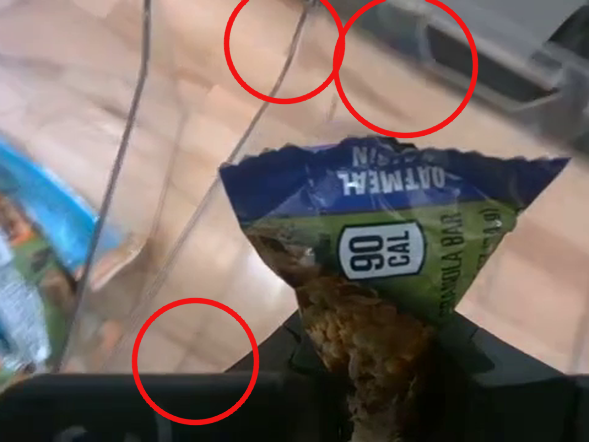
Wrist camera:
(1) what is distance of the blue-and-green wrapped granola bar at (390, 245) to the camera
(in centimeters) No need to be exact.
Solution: 6 cm.
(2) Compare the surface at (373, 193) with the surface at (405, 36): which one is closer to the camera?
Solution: The surface at (373, 193).
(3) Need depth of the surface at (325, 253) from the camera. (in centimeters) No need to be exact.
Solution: 6 cm.
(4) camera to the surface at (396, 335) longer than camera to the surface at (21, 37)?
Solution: No.
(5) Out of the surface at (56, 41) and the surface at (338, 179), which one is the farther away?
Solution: The surface at (56, 41).
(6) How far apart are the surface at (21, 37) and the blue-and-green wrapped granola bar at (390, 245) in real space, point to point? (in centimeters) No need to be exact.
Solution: 32 cm.
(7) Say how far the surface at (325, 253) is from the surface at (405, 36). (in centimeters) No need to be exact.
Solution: 28 cm.
